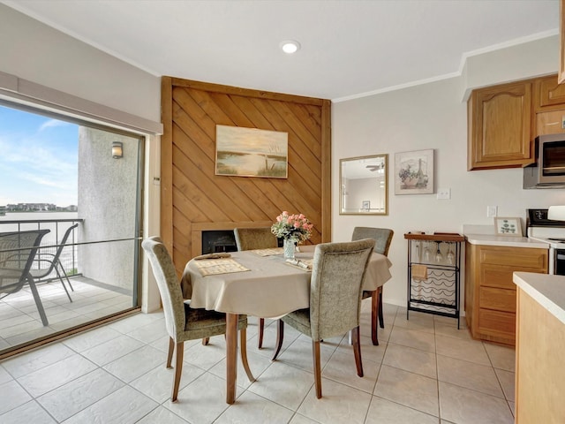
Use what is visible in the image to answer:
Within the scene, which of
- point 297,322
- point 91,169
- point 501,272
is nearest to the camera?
point 297,322

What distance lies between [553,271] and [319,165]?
2583 mm

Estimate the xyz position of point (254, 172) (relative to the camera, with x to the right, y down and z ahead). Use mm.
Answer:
(-374, -529, 3389)

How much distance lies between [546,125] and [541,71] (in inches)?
19.0

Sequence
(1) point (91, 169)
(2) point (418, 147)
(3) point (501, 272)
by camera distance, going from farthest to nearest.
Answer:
(2) point (418, 147) > (1) point (91, 169) > (3) point (501, 272)

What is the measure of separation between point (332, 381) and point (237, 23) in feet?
9.48

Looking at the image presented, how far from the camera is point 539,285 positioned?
0.95 meters

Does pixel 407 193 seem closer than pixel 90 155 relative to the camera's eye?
No

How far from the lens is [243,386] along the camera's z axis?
1.70 meters

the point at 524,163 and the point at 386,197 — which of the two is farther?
the point at 386,197

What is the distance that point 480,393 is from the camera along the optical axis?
1.62 metres

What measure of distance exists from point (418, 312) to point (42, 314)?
3.81 meters

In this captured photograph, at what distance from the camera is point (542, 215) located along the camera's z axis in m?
2.46

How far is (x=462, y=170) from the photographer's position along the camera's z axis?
285 cm

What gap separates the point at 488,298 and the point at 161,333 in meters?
3.05

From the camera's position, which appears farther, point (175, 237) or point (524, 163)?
point (175, 237)

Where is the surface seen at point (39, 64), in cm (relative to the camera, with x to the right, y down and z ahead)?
(-200, -121, 207)

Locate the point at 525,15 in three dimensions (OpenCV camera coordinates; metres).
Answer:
(1.94, -1.56, 2.00)

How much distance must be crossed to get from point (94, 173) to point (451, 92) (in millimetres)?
4051

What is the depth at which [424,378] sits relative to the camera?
5.82 feet

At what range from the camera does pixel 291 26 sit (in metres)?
2.15

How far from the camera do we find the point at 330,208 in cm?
362

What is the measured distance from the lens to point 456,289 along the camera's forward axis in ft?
8.64
